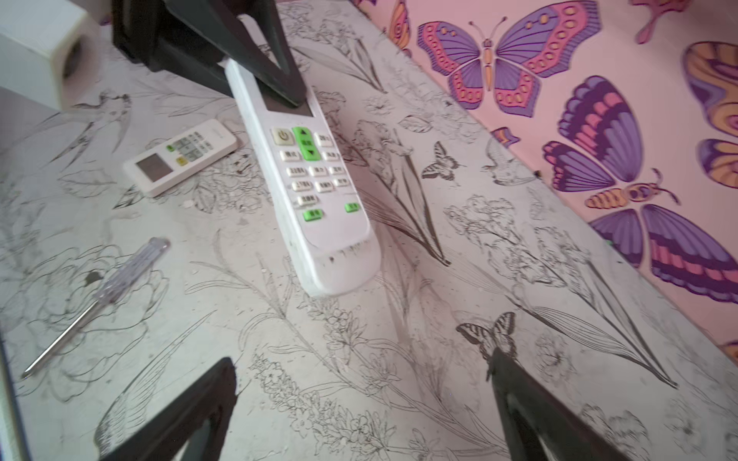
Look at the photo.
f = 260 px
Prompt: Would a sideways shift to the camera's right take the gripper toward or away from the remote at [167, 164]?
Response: Away from

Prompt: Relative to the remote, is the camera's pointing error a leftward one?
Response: No

